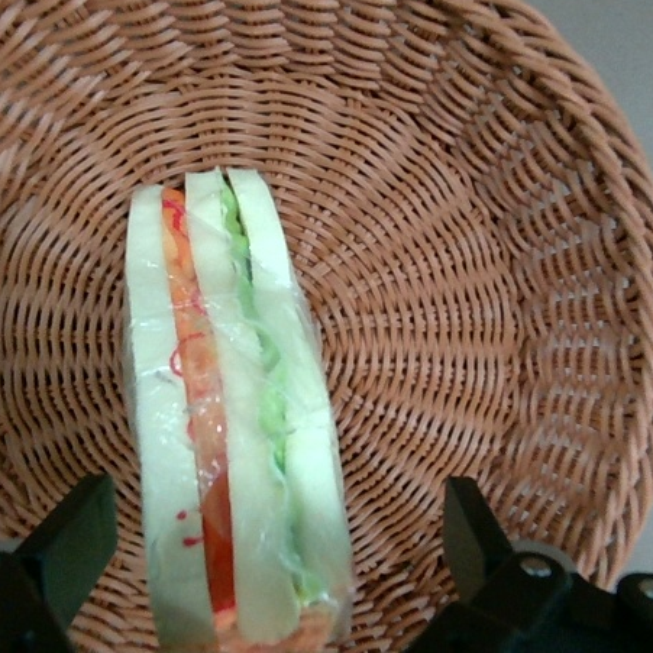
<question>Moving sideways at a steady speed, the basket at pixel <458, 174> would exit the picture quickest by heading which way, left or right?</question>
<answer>Right</answer>
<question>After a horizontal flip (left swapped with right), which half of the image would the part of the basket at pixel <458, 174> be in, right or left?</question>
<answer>Left</answer>
